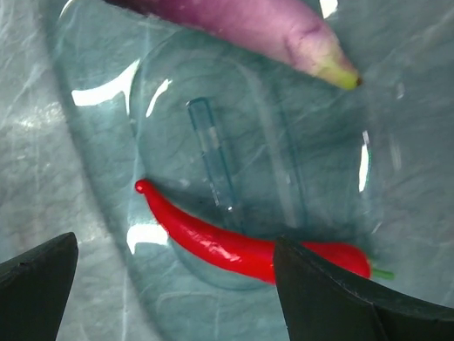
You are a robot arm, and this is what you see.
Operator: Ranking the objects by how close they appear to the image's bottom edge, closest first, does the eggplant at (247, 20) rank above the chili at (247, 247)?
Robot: No.
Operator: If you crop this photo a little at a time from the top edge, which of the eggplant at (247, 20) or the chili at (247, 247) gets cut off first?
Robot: The eggplant.
